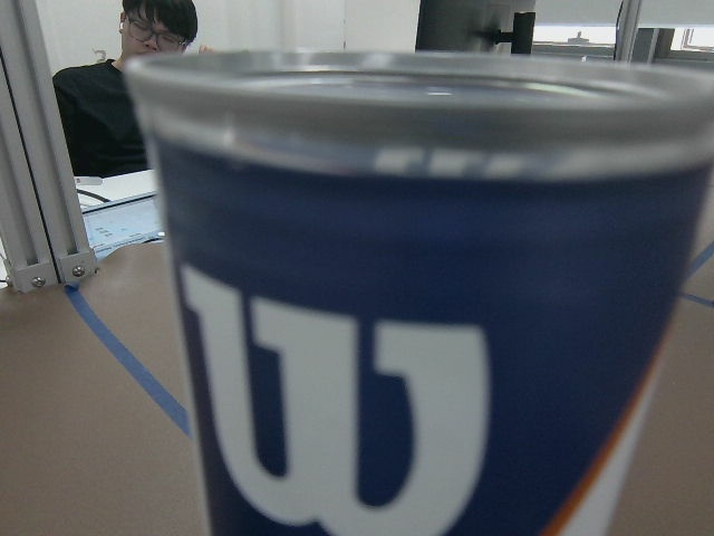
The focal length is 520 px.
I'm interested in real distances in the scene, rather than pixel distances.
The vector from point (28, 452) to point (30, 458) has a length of 0.6cm.
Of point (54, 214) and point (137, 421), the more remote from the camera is point (54, 214).
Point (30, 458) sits 28.5cm from the camera.
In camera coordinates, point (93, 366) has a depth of 36.0cm.
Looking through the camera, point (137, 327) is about 40.4cm away.
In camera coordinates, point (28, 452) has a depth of 28.9cm.
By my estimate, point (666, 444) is 29.8cm from the camera.
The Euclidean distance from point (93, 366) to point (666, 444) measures 36.9cm.
